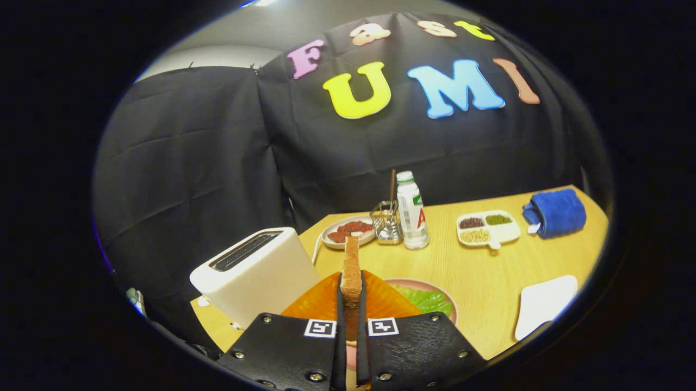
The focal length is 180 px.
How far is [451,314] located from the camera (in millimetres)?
151

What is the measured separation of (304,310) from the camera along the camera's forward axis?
0.254ft

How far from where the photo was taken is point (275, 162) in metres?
0.901

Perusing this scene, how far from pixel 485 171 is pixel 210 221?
45.73 inches

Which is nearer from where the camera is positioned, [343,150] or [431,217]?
[431,217]

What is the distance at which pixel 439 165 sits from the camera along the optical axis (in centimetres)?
59.7

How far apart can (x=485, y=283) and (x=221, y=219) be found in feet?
3.029

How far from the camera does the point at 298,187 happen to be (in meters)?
0.885

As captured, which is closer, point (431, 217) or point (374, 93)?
point (431, 217)

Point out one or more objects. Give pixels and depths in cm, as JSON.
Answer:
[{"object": "wooden table", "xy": [490, 271], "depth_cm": 21.2}, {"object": "pink plate", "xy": [443, 296], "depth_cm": 18.5}]

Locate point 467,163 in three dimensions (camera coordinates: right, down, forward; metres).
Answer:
(0.433, -0.148, 0.545)

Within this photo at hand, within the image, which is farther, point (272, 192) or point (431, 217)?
point (272, 192)

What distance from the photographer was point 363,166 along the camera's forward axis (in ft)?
2.369

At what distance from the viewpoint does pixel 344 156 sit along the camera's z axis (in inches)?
29.17

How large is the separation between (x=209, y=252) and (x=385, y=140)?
0.943 m

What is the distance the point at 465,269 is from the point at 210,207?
0.907 meters

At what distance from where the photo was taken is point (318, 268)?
1.233 feet

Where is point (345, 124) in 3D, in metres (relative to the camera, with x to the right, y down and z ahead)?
(-0.033, -0.365, 0.699)
